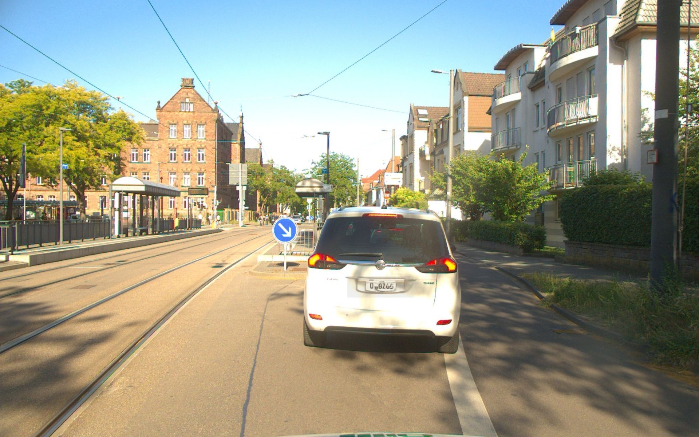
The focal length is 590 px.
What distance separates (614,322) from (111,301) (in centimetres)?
843

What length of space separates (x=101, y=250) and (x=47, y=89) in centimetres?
3596

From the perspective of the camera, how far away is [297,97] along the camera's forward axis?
21274mm

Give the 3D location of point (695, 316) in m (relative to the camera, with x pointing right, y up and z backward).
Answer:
(3.86, -1.09, -6.68)

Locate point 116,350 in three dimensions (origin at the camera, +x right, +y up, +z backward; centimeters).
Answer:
(-271, -147, -669)

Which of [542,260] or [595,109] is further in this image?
[595,109]

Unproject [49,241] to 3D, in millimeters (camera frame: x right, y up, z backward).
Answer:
(-12141, -1002, -23318)

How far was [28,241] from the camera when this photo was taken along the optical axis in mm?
21196

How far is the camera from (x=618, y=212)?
15.8 meters

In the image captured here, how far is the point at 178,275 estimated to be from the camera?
1494cm

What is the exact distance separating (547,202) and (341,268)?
27.2 meters

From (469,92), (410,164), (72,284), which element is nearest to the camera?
(72,284)

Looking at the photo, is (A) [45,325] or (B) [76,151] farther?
(B) [76,151]

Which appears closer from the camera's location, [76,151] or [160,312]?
[160,312]

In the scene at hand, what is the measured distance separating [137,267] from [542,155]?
78.8 ft

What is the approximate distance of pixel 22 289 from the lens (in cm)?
1213

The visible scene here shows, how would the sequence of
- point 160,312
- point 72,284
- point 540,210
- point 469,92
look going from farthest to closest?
point 469,92, point 540,210, point 72,284, point 160,312

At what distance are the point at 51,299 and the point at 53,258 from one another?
29.0 ft

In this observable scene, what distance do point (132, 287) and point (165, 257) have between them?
30.2 feet

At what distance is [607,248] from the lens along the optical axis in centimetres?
1666

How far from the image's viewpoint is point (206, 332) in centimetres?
768

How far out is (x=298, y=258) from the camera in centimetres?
1774

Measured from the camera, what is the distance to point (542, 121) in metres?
33.5
